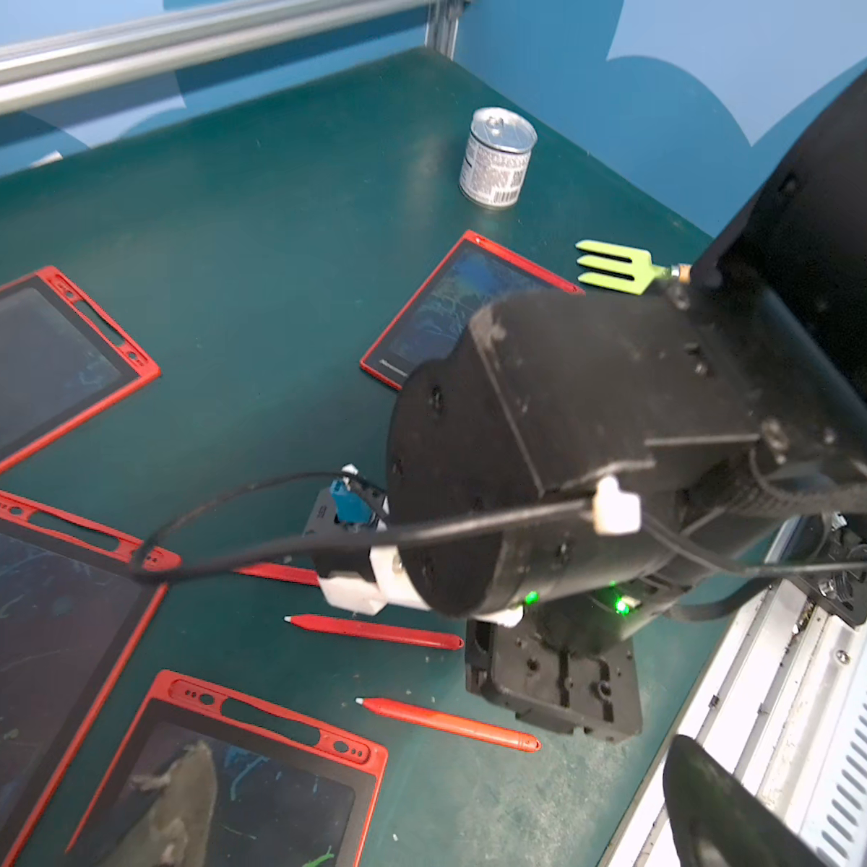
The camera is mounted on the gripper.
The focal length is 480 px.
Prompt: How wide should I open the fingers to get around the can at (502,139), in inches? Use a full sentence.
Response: The can at (502,139) is approximately 2.7in in width.

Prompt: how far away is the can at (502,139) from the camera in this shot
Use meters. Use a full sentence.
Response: The can at (502,139) has a depth from the camera of 0.511m.

